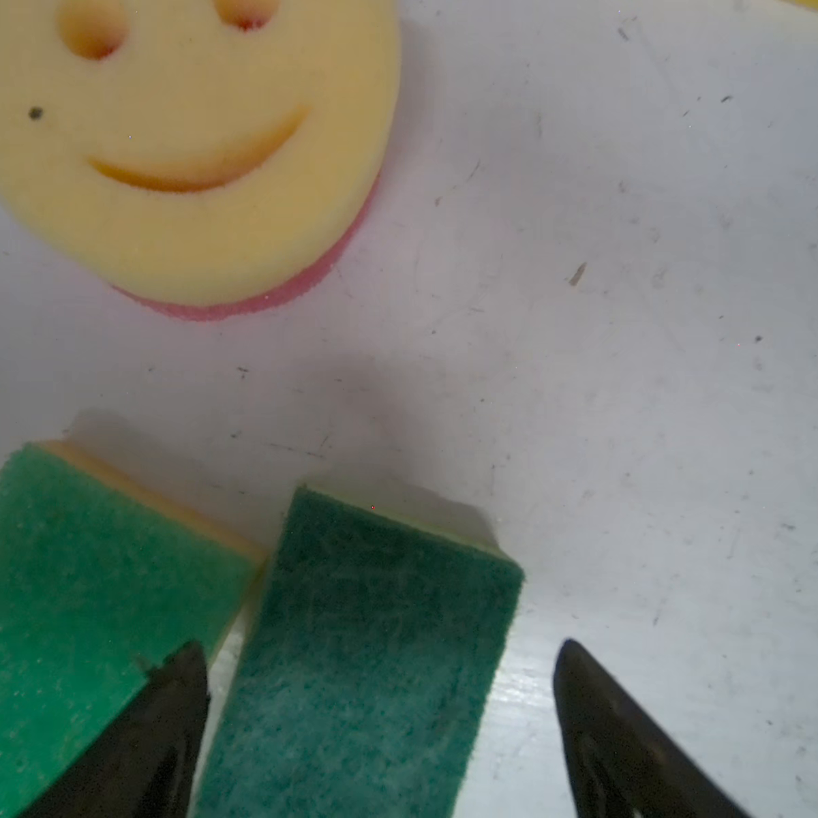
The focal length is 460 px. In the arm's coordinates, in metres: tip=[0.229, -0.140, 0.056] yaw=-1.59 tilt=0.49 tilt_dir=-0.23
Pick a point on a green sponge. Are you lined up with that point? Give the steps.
Green sponge: pixel (373, 649)
Spot straight below the gripper: (360, 599)
Offset right in the picture ≈ 0.004 m
Offset up in the picture ≈ -0.013 m
Picture right, in the arm's axes = (cos(yaw), sin(yaw)) = (cos(-1.59), sin(-1.59)) = (-0.019, -1.000)
Picture up, in the arm's axes = (-sin(yaw), cos(yaw)) = (1.000, -0.019)
Move = offset right * picture right + offset up * picture up = 0.004 * (-0.019, -1.000) + (-0.013) * (1.000, -0.019) = (-0.013, -0.004) m
Goal = tip + move = (0.229, -0.140) + (-0.013, -0.004) = (0.216, -0.144) m
Distance to move = sqrt((-0.013)^2 + (-0.004)^2) = 0.014 m
Lined up (within 0.02 m)? 0.014 < 0.02, so yes
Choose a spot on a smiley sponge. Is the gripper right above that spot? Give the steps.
Smiley sponge: pixel (173, 131)
Spot straight below the gripper: (360, 599)
Offset right in the picture ≈ -0.044 m
Offset up in the picture ≈ 0.107 m
Picture right, in the arm's axes = (cos(yaw), sin(yaw)) = (cos(-1.59), sin(-1.59)) = (-0.019, -1.000)
Picture up, in the arm's axes = (-sin(yaw), cos(yaw)) = (1.000, -0.019)
Move = offset right * picture right + offset up * picture up = -0.044 * (-0.019, -1.000) + 0.107 * (1.000, -0.019) = (0.108, 0.042) m
Goal = tip + move = (0.229, -0.140) + (0.108, 0.042) = (0.337, -0.098) m
Distance to move = sqrt(0.108^2 + 0.042^2) = 0.116 m
Lined up (within 0.02 m)? 0.116 >= 0.02, so no
